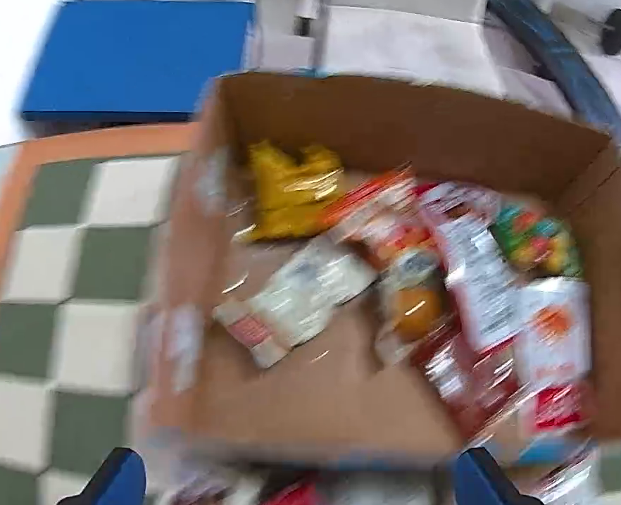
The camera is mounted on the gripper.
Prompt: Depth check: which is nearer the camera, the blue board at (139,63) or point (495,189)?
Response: point (495,189)

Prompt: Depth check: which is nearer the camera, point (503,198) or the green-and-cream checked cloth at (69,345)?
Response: the green-and-cream checked cloth at (69,345)

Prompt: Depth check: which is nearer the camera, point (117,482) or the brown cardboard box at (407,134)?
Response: point (117,482)

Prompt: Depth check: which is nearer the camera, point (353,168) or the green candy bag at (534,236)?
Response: the green candy bag at (534,236)

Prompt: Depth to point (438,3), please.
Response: 918 mm

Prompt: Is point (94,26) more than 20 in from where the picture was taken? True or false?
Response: true

